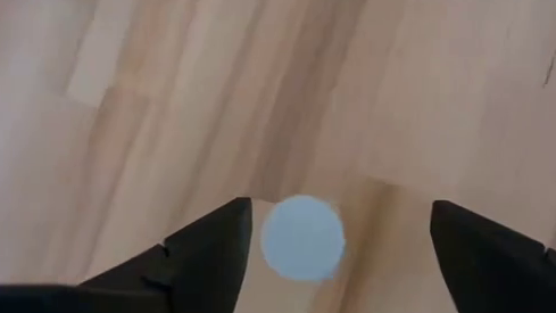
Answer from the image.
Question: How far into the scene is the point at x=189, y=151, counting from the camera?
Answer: Looks like 181 millimetres.

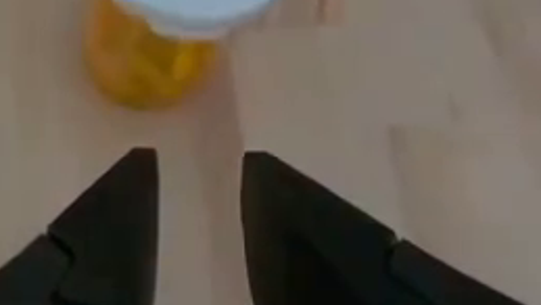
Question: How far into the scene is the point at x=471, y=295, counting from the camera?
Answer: Looks like 69 millimetres.

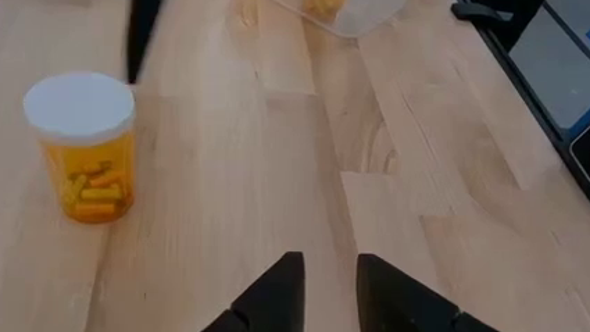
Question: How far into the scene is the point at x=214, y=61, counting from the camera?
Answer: Looks like 354 millimetres.

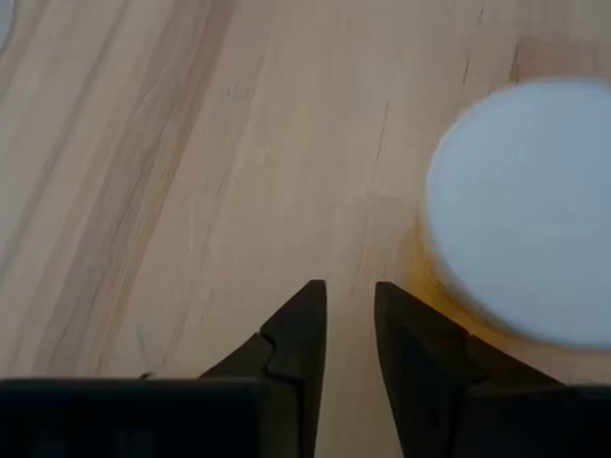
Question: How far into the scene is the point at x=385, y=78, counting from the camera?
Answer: Looks like 147 millimetres.

